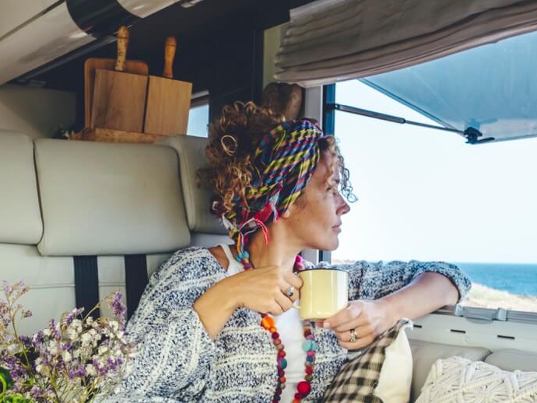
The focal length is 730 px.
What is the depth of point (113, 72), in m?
2.641
